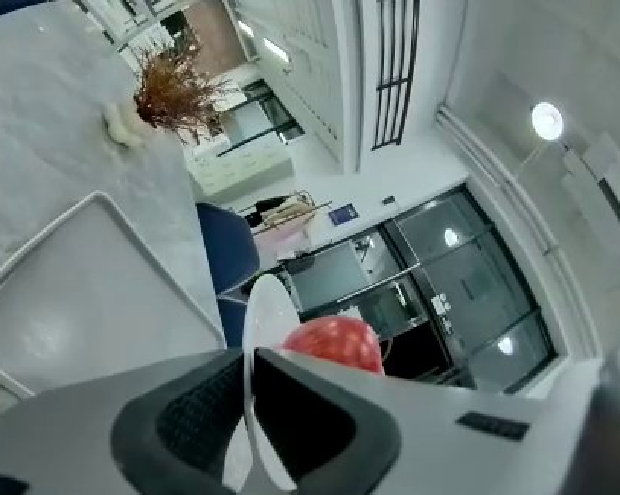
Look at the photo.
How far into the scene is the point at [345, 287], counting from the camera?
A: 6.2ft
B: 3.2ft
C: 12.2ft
C: 12.2ft
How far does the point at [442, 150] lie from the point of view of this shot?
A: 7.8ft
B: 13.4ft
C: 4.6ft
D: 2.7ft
B: 13.4ft
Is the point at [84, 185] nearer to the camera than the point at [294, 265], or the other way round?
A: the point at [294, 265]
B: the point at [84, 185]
B: the point at [84, 185]
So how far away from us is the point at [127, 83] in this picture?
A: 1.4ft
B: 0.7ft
A: 1.4ft
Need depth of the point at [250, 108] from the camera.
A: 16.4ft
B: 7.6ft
A: 16.4ft
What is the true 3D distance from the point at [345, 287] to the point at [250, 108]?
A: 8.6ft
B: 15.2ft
B: 15.2ft
